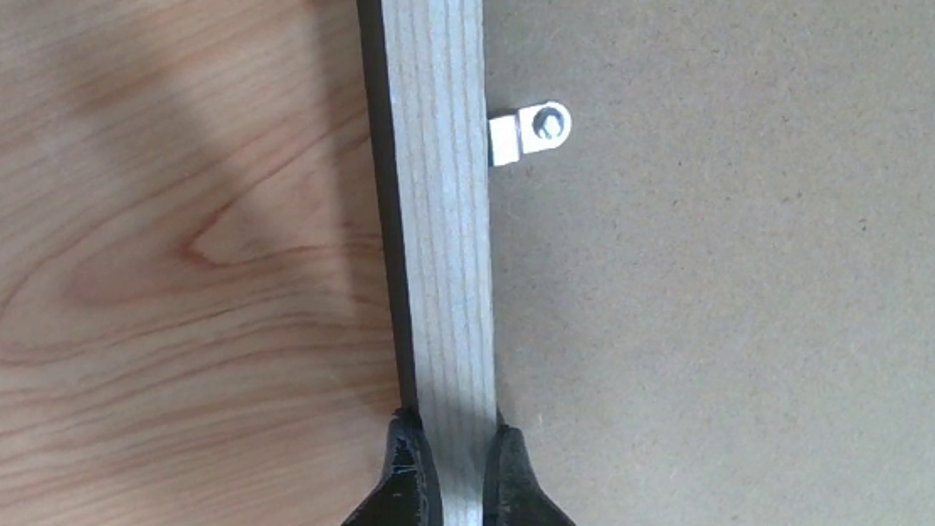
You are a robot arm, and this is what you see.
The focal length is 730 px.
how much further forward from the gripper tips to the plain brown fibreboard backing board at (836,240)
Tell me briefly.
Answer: The plain brown fibreboard backing board is 42 mm ahead.
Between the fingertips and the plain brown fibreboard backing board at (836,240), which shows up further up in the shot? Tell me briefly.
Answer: The plain brown fibreboard backing board at (836,240) is further up in the shot.
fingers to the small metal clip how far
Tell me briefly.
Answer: I estimate 62 mm.
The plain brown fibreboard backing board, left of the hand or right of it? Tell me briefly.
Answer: Right!
